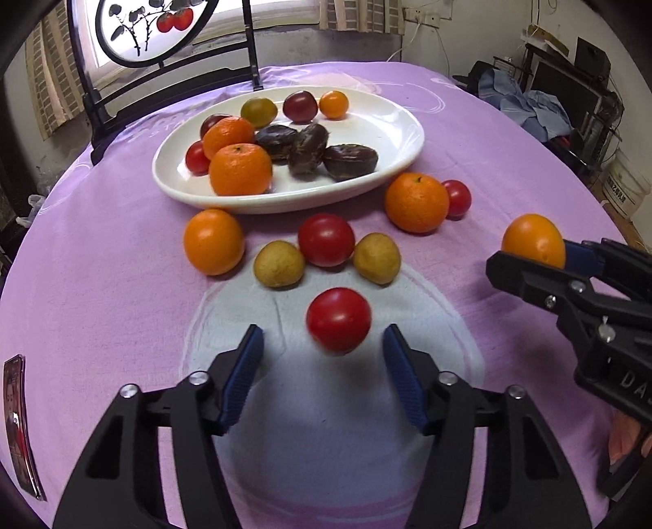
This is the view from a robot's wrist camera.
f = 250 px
Operator: Is the speckled yellow-green fruit located at x=377, y=256 too wide to grasp if the fingers open to 10 mm? (yes/no)
Robot: yes
Operator: In image coordinates, must the red tomato located at x=338, y=316 move up or down to reach the white plate located at x=374, y=122?
Robot: up
Operator: The white plate located at x=374, y=122 is fixed in place. Closer to the camera or farther from it: which way does the red tomato located at x=338, y=316 have to go to reach it?
Robot: farther
Operator: Taking the white plate located at x=374, y=122 as the starting point, is the speckled yellow-green fruit located at x=377, y=256 up or down in the frame?
Robot: down
Operator: Suppose the white plate located at x=374, y=122 doesn't move. Would the speckled yellow-green fruit located at x=377, y=256 have to travel farther from the camera or closer to the camera to reach it?
Robot: farther
Operator: Does the red tomato located at x=338, y=316 have a width above 10 mm? (yes/no)
Robot: yes
